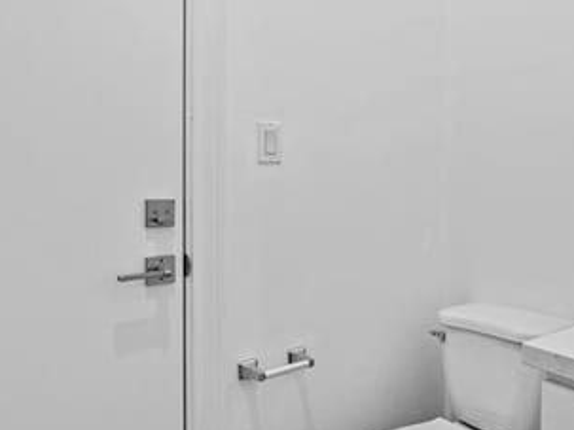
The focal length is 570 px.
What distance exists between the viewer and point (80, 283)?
1.37 metres

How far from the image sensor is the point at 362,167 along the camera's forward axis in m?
1.69

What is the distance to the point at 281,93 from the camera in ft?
5.05

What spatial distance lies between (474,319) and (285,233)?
1.91 feet

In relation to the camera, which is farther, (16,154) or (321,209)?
(321,209)

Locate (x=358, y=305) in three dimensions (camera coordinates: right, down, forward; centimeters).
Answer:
(22, 27, 172)

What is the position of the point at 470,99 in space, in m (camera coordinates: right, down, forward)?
(0.59, -0.37, 1.74)

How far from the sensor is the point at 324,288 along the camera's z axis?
5.44 ft

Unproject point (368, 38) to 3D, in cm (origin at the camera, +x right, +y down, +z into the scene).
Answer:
(25, -53, 167)

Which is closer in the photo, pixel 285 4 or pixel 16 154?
pixel 16 154

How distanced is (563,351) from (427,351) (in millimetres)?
894

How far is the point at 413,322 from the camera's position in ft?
6.06

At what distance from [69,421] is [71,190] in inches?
19.5

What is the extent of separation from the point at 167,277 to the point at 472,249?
36.7 inches

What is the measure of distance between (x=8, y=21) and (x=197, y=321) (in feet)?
2.52

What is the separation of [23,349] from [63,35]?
659 mm

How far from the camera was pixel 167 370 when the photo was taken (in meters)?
1.49

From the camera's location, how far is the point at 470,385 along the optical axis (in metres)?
1.56

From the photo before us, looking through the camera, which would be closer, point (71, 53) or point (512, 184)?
point (71, 53)

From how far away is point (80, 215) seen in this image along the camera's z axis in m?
1.36

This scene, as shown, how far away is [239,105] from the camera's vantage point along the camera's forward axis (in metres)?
1.48
